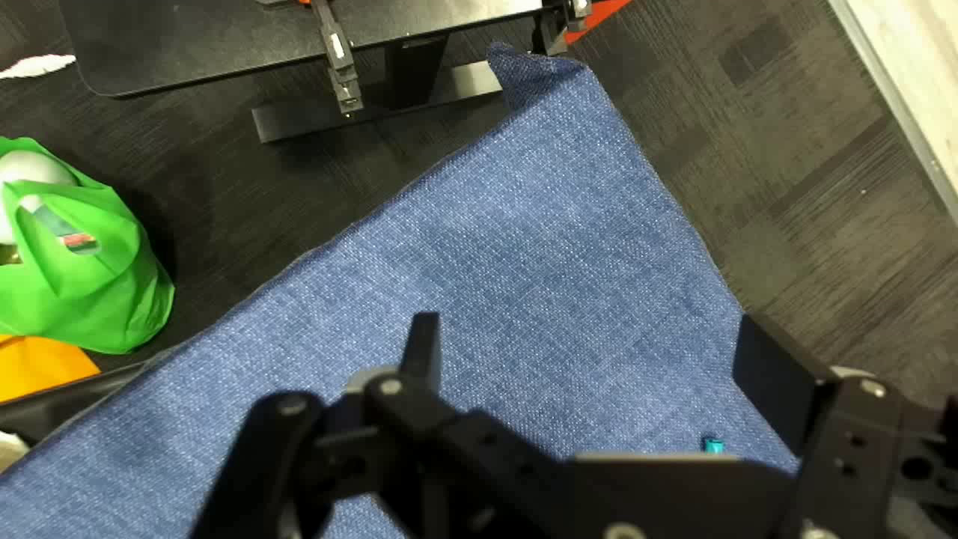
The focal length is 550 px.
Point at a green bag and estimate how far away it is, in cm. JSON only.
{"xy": [82, 276], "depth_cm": 85.8}
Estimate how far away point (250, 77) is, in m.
1.132
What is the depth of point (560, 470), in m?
0.085
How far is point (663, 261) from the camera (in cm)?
53.7
